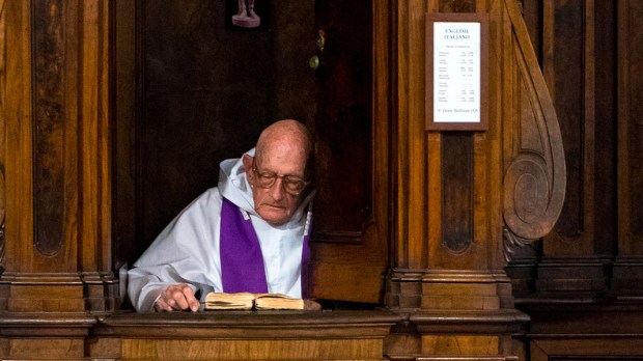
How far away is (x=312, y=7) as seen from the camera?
12703 millimetres

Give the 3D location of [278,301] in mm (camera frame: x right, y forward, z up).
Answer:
(-148, 10008, -416)

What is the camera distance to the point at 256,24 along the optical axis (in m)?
12.6

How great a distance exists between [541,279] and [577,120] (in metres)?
0.68

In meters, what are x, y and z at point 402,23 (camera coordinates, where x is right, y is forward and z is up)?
(0.27, 9.62, 0.52)

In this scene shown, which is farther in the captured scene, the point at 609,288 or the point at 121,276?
the point at 609,288

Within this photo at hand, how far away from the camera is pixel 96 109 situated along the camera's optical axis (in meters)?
9.48

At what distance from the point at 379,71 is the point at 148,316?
1.24m

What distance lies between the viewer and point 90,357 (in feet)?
30.7

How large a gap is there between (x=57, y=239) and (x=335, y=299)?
1330mm

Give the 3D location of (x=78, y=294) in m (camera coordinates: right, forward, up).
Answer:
(-0.78, 9.35, -0.37)

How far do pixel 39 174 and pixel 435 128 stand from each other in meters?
1.30

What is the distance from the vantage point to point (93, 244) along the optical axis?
31.1 feet

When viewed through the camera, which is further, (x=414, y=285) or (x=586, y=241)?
(x=586, y=241)

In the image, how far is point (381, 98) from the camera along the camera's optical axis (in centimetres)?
989

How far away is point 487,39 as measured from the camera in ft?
31.4

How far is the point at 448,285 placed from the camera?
31.1ft

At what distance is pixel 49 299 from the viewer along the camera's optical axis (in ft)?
30.6

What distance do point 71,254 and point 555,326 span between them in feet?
9.21

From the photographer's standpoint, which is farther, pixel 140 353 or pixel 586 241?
pixel 586 241

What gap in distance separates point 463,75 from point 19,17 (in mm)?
1468
